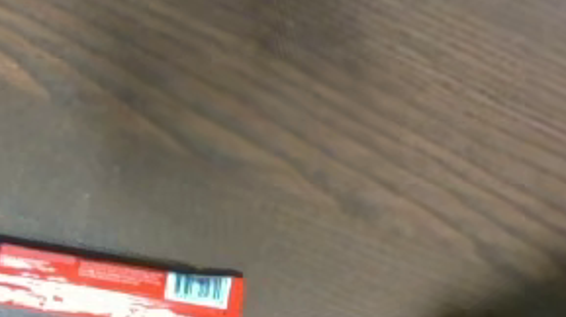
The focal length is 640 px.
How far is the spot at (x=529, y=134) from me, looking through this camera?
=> 39.2 cm
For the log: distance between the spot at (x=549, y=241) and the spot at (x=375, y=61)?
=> 13.9 cm
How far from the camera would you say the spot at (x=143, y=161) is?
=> 32.2 cm
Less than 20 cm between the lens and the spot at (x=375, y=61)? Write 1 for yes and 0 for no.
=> 0
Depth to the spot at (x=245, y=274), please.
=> 33.0 cm
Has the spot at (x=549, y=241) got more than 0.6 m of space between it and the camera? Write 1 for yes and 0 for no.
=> 0
